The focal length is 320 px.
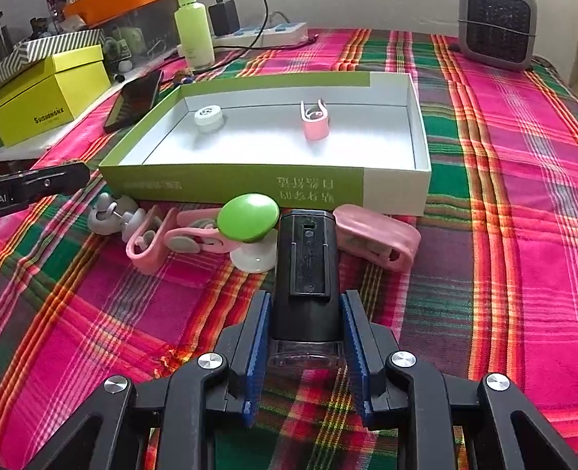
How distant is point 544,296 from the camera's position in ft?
0.422

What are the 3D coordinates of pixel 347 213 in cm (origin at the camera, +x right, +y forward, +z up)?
(3.0, 16.1, 1.1)

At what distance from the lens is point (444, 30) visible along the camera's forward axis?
49.3 centimetres

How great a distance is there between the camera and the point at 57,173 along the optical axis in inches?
6.36

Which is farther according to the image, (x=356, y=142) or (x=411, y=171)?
(x=356, y=142)

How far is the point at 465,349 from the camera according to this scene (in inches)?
4.92

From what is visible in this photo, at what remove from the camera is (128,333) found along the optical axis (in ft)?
0.521

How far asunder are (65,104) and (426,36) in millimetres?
651

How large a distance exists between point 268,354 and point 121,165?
18.4cm

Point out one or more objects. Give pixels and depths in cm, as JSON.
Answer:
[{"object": "pink clip", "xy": [315, 120], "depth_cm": 23.6}, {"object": "green-topped knob", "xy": [248, 215], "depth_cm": 16.3}, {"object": "open green box", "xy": [264, 181], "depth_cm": 18.8}, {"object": "white round cap", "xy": [208, 116], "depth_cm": 27.0}]

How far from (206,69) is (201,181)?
334 millimetres

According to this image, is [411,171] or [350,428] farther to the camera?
[411,171]

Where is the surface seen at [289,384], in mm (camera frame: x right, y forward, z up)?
(0, 131, -67)

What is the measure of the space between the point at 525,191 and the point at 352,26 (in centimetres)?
56.4

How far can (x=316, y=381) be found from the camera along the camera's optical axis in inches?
5.12

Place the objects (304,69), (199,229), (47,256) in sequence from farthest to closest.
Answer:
(304,69)
(47,256)
(199,229)

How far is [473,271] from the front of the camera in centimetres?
15.0

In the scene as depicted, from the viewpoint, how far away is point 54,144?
37.9 centimetres
